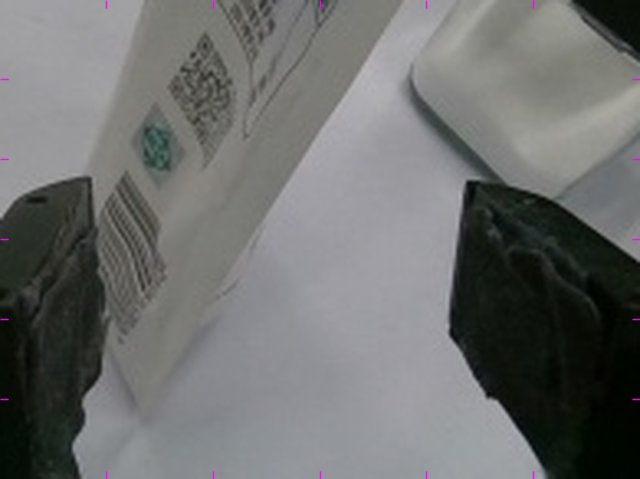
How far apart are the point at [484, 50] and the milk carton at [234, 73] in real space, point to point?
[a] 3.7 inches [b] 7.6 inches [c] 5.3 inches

c

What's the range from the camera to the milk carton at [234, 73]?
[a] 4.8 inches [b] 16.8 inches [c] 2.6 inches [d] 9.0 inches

a

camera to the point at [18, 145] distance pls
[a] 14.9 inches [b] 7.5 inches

b

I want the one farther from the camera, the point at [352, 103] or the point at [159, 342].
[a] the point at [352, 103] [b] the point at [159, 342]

a

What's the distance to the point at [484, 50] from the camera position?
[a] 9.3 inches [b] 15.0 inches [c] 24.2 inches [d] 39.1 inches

a

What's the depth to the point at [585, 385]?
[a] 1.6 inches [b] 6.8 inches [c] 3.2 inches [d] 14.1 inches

c

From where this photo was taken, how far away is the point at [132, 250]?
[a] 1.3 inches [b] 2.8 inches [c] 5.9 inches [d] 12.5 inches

c

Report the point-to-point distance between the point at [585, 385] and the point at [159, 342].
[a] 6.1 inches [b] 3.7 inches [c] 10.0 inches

b

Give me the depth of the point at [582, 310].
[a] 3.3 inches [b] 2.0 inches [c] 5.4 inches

a

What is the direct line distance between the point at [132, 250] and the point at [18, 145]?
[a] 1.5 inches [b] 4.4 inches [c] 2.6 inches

c

